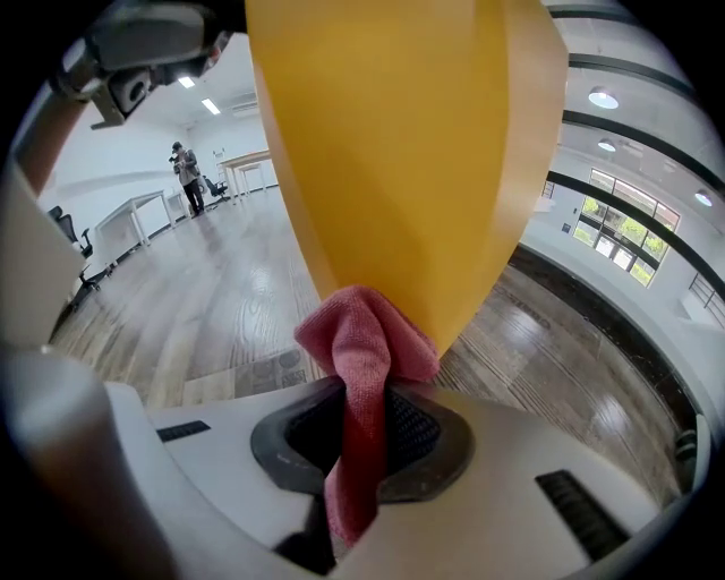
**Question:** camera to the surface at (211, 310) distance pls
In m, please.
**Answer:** Seen from the camera, the surface at (211, 310) lies at a depth of 0.289 m.

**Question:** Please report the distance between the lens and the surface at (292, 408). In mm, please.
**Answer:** The surface at (292, 408) sits 61 mm from the camera.

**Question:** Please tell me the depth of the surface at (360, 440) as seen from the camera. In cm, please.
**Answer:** From where the picture was taken, the surface at (360, 440) is about 6.8 cm away.

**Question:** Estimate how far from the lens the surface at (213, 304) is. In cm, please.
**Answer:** The camera is separated from the surface at (213, 304) by 30.4 cm.

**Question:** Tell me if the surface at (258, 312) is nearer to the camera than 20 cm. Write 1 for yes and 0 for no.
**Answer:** 0

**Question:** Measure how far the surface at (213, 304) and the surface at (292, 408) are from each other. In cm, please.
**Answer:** The distance separating the surface at (213, 304) and the surface at (292, 408) is roughly 39.1 cm.

